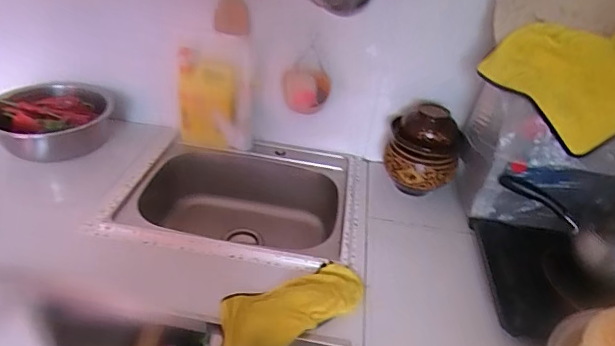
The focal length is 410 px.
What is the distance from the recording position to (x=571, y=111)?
73.1 centimetres

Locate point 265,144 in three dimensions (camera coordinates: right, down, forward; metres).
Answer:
(-0.123, -0.082, 1.213)

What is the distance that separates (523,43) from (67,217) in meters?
1.146

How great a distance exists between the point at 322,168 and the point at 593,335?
0.709 meters

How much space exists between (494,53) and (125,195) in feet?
2.861

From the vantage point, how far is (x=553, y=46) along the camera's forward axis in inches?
30.17

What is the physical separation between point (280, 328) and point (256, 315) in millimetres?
48

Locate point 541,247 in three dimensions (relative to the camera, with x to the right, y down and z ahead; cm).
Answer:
(47.8, 15.3, 84.6)

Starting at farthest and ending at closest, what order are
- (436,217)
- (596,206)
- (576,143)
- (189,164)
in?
(189,164) > (436,217) > (596,206) > (576,143)

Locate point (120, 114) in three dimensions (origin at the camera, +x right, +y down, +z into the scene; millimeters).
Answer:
(-557, -174, 1230)

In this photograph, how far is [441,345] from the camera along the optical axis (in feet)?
2.842

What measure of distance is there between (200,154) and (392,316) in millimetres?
676

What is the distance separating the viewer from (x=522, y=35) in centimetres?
78.6

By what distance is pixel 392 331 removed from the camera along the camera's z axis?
88.5cm

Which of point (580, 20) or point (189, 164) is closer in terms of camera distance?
point (580, 20)

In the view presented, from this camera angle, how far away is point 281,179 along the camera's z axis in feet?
3.790

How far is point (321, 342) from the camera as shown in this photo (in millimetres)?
696

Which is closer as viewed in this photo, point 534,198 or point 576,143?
point 576,143

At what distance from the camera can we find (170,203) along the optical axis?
1148 mm

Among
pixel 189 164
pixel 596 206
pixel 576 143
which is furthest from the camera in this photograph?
pixel 189 164

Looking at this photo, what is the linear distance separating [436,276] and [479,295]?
93mm

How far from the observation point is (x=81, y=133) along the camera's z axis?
0.943 meters

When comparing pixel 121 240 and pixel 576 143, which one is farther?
pixel 121 240
